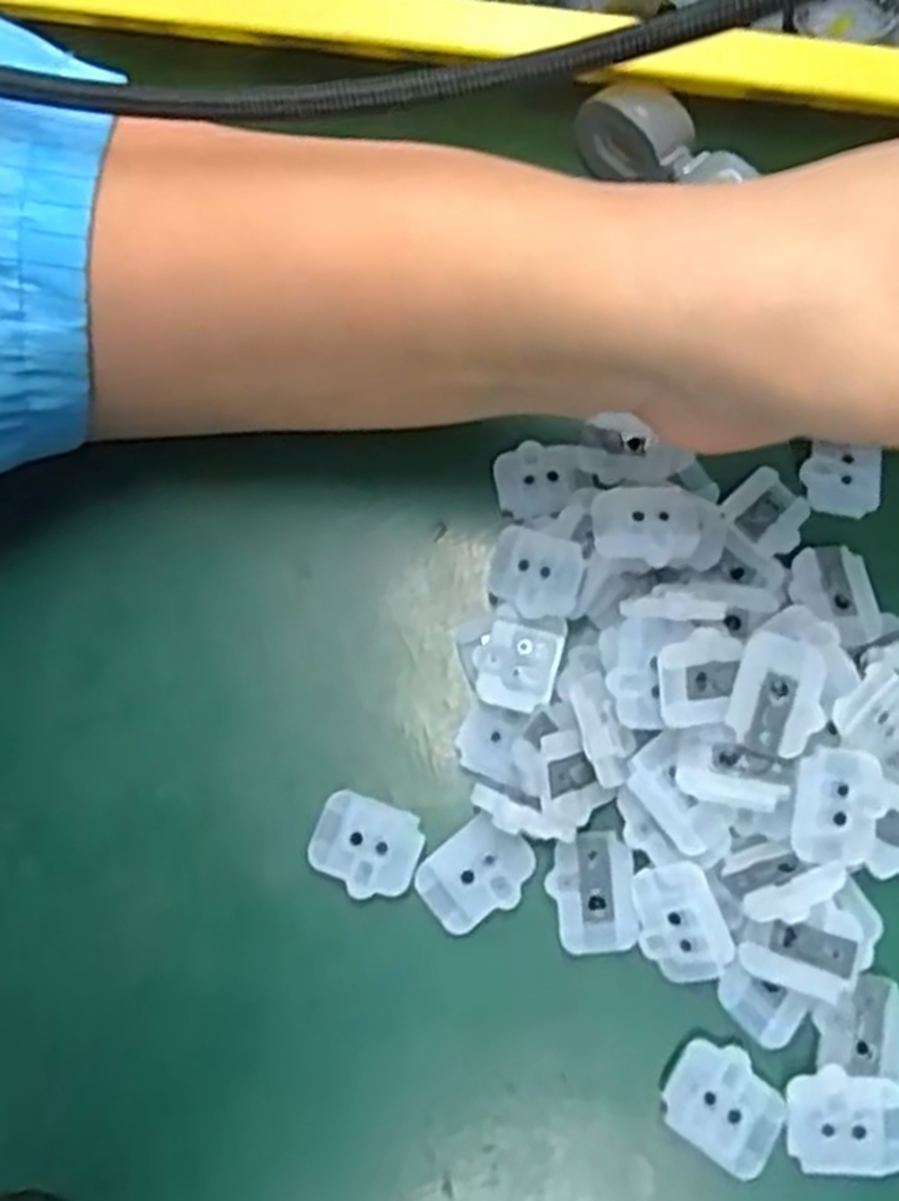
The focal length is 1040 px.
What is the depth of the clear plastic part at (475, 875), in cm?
20.2
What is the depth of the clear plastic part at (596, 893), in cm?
20.1
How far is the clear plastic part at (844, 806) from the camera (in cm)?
19.6
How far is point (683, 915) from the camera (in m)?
0.19
